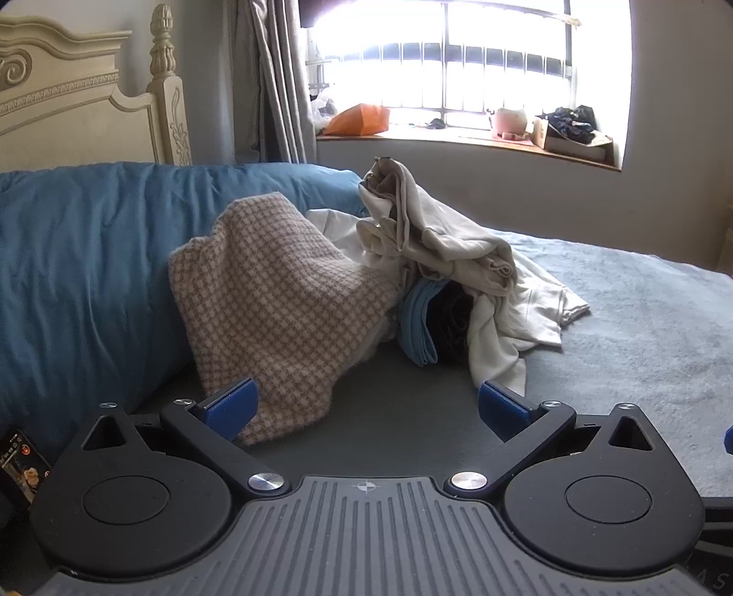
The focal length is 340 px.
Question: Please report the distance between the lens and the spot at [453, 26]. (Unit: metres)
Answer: 1.506

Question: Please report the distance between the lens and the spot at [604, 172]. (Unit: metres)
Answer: 1.160

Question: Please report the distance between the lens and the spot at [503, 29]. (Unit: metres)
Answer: 1.427

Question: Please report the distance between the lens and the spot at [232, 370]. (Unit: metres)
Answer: 0.371

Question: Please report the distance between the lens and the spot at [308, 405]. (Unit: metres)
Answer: 0.356

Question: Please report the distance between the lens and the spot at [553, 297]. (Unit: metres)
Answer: 0.528

